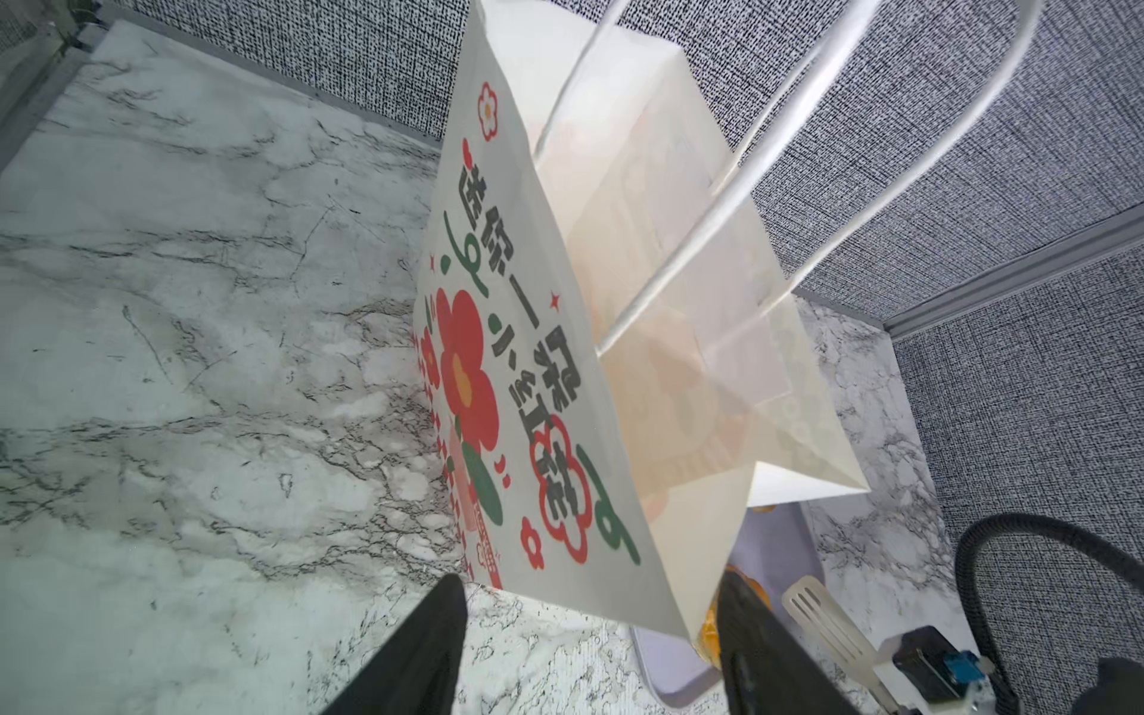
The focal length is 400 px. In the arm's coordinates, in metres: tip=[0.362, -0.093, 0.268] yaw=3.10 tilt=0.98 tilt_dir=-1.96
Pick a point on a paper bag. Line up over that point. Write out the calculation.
Paper bag: at (614, 457)
Going straight down, the gripper lands at: (429, 573)
Gap right in the picture: about 0.010 m
Gap up in the picture: about 0.031 m
Picture right, in the arm's axes = (cos(yaw), sin(yaw)) = (cos(3.10), sin(3.10)) = (-0.999, 0.042)
Picture up, in the arm's axes = (-sin(yaw), cos(yaw)) = (-0.042, -0.999)
Move = gap right * picture right + gap up * picture up = 0.010 * (-0.999, 0.042) + 0.031 * (-0.042, -0.999) = (-0.011, -0.031) m
New position = tip + move = (0.362, -0.093) + (-0.011, -0.031) = (0.351, -0.124) m
Length of the move = sqrt((-0.011)^2 + (-0.031)^2) = 0.033 m
Lined up to begin with (within 0.02 m)? 0.033 >= 0.02, so no
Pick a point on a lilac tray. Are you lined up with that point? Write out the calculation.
Lilac tray: at (772, 555)
Going straight down, the gripper lands at: (429, 573)
Gap right in the picture: about 0.370 m
Gap up in the picture: about 0.011 m
Picture right, in the arm's axes = (cos(yaw), sin(yaw)) = (cos(3.10), sin(3.10)) = (-0.999, 0.042)
Picture up, in the arm's axes = (-sin(yaw), cos(yaw)) = (-0.042, -0.999)
Move = gap right * picture right + gap up * picture up = 0.370 * (-0.999, 0.042) + 0.011 * (-0.042, -0.999) = (-0.370, 0.005) m
New position = tip + move = (0.362, -0.093) + (-0.370, 0.005) = (-0.008, -0.088) m
Length of the move = sqrt((-0.370)^2 + 0.005^2) = 0.370 m
Lined up (within 0.02 m)? 0.370 >= 0.02, so no
